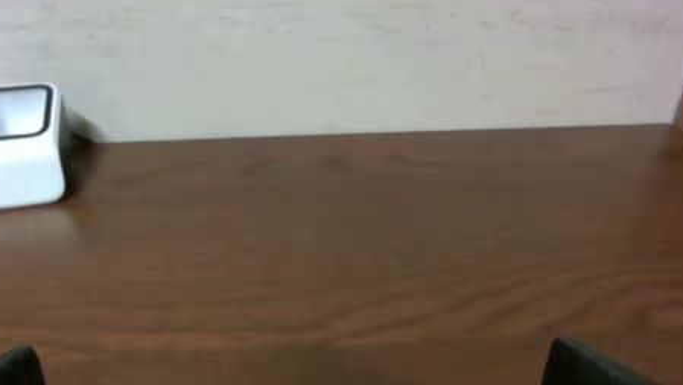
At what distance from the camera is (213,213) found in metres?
0.446

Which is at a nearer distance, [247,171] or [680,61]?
[247,171]

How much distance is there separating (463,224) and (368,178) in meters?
0.114

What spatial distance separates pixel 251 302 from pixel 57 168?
0.243 meters

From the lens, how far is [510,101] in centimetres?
64.2

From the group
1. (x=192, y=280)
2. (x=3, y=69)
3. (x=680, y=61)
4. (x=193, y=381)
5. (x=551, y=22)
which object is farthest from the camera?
(x=680, y=61)

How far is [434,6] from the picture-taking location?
57.2cm

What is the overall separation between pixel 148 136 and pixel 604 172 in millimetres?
516

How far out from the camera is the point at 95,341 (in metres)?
0.303

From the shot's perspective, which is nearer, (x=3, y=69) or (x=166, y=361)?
(x=166, y=361)

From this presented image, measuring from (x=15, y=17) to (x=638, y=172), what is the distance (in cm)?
68.6

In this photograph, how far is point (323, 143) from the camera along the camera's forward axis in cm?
59.3

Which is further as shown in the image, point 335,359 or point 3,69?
point 3,69

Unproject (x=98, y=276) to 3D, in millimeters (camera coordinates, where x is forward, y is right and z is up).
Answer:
(360, -188, -65)

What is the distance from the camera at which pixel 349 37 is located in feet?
1.875

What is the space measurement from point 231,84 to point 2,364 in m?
0.527

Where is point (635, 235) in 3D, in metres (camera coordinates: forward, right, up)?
(0.447, 0.248, -0.037)

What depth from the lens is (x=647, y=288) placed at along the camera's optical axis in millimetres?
384

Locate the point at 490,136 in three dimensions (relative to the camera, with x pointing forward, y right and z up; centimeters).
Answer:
(62.6, 17.9, 6.8)

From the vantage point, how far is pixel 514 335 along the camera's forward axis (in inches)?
13.04

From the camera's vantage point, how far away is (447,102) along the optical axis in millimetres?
629

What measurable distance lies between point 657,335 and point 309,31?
42.7 cm

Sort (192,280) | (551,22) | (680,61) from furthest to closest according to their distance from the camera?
1. (680,61)
2. (551,22)
3. (192,280)
